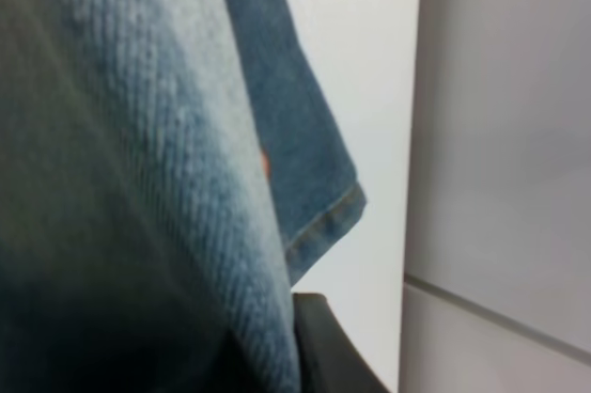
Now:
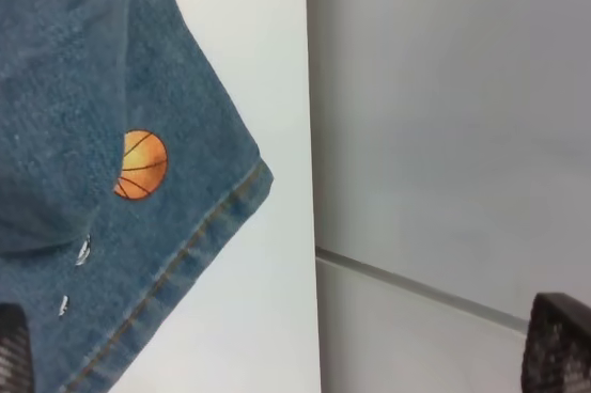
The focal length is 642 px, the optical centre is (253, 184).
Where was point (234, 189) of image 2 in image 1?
[329, 209]
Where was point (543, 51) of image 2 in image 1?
out of view
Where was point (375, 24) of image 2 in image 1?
[486, 49]
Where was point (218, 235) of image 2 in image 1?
[309, 254]
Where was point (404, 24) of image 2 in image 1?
[518, 52]
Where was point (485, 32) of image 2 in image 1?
out of view
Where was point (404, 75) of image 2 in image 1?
[514, 104]
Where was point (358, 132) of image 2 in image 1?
[457, 158]
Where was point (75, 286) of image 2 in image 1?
hidden
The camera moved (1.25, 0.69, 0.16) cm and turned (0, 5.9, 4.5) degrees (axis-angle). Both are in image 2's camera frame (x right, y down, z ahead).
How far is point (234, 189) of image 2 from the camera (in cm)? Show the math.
Match in image 1: (329, 209)
Lens distortion: small
Without the rotation = (329, 209) rotated by (0, -5.9, -4.5) degrees = (264, 205)
Disparity in x = 264 − 234 = 30 px
Pixels from centre = 264 − 253 = 11 px
Depth = (focal length × move right − pixels from centre × move ahead) ÷ disparity = (642 × 1.25 − 11 × 0.16) ÷ 30 = (802.5 − 1.76) ÷ 30 = 800.74 ÷ 30 = 26.7 cm
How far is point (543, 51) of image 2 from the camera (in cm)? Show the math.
Match in image 1: out of view, so can't triangulate
Depth ≈ 22.9 cm
